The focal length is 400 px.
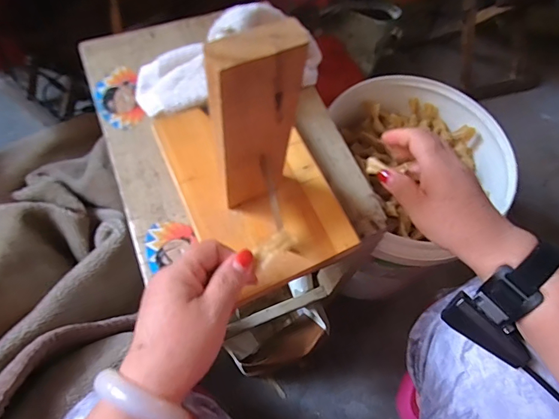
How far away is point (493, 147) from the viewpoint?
0.61m

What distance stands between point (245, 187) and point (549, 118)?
1029 millimetres

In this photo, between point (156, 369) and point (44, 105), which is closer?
point (156, 369)

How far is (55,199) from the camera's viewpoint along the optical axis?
0.69 metres

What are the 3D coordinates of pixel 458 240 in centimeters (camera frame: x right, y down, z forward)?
(14.5, 2.5, 31.9)

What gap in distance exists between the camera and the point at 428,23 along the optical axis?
0.92 m

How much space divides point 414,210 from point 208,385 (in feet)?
1.78

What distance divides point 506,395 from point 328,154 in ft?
0.95

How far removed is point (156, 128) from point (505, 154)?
1.640ft

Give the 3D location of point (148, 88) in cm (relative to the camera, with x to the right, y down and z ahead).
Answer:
(-14.6, -13.5, 45.0)

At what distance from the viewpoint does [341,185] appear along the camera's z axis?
43.7 centimetres

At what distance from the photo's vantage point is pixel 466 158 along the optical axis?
2.126 ft

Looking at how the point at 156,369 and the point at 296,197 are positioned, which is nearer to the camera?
the point at 156,369

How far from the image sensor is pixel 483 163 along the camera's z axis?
64.0cm

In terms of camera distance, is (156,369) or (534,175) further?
(534,175)

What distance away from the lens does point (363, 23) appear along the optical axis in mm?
877

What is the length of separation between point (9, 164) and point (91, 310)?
1.228 ft

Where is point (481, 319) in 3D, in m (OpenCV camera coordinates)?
(0.171, 0.094, 0.332)

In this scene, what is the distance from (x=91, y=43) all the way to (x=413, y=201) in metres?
0.42

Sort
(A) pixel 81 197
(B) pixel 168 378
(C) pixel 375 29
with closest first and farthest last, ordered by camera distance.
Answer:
(B) pixel 168 378, (A) pixel 81 197, (C) pixel 375 29

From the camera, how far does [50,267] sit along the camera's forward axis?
2.049 feet

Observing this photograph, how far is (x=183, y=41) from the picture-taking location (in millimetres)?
494

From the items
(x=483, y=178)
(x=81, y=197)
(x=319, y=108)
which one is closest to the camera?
(x=319, y=108)
